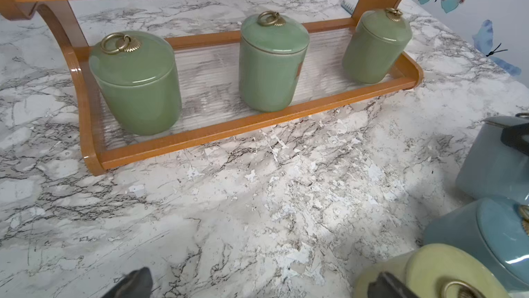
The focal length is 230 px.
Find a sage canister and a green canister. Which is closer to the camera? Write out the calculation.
Sage canister: at (383, 32), depth ≈ 31.6 cm
Green canister: at (131, 60), depth ≈ 21.2 cm
Compare the depths: 21.2 < 31.6
Closer to the camera: green canister
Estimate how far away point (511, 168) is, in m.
0.234
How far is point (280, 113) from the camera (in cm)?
31.2
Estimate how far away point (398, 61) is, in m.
0.394
